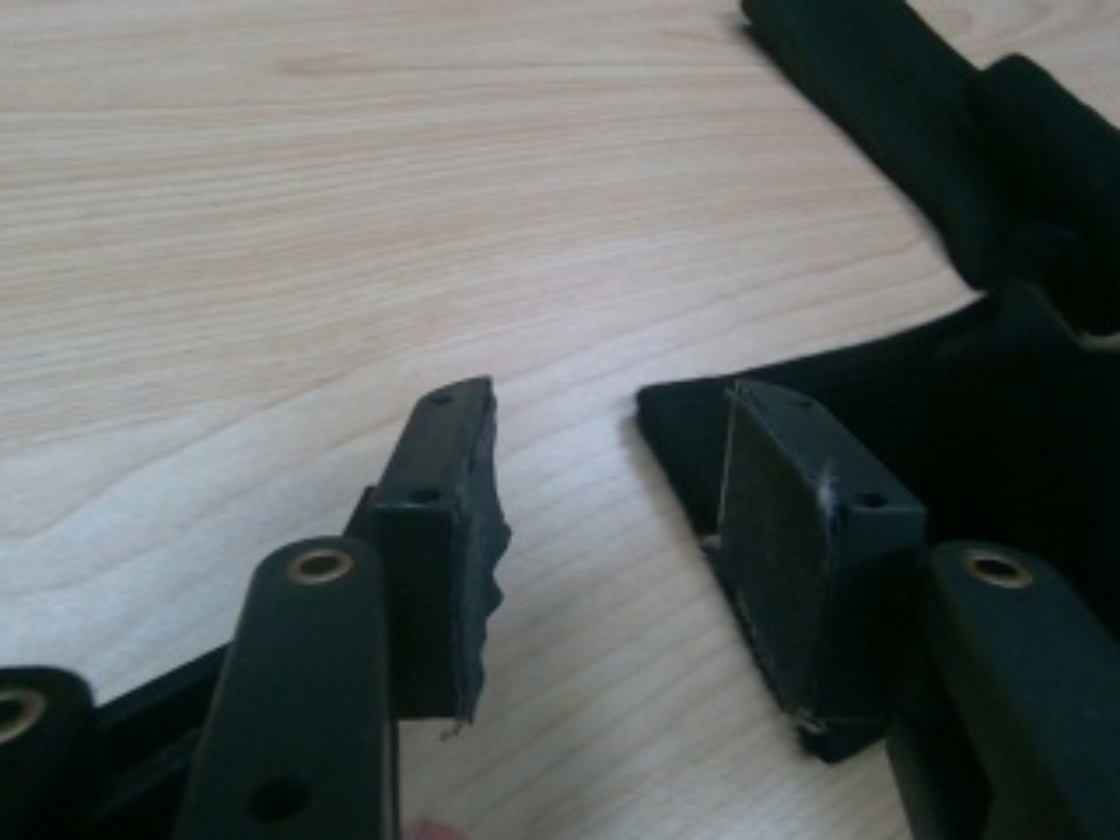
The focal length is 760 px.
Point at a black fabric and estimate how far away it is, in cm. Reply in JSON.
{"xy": [1058, 211], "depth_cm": 19.7}
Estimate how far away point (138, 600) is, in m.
0.118
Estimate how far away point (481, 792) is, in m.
0.114
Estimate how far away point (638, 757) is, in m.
0.121
